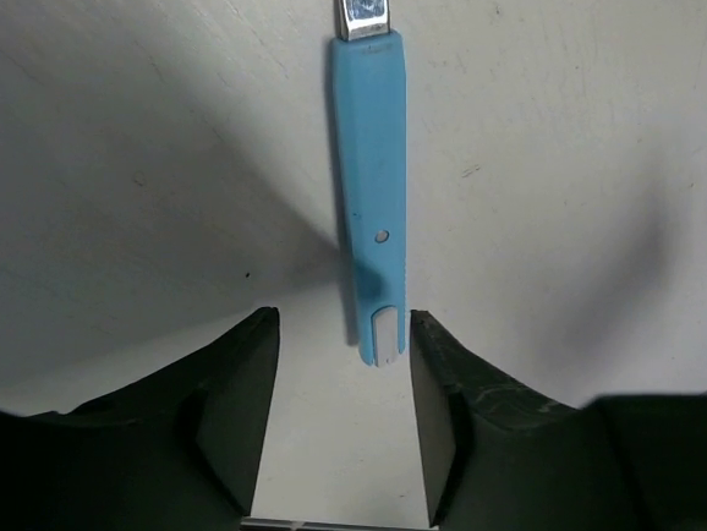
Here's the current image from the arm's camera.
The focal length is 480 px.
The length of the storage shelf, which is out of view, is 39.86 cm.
Input: Length of the straight line joining the surface at x=439, y=124 and the point at x=368, y=187?
Output: 0.029 m
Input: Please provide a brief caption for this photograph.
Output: Blue-handled tool before a robotic gripper
Input: distance from the surface at x=401, y=121 to the surface at x=451, y=234?
Output: 0.062 m
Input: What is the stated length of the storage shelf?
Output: 39.86 cm
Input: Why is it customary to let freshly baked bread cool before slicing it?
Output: Cooling allows the crumb to set, so the bread slices cleanly and does not become gummy.
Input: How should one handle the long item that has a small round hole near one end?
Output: Hold it by its plastic handle and keep clear of the metal end, which may be sharp.
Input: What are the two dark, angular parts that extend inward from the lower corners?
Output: Gripper fingers
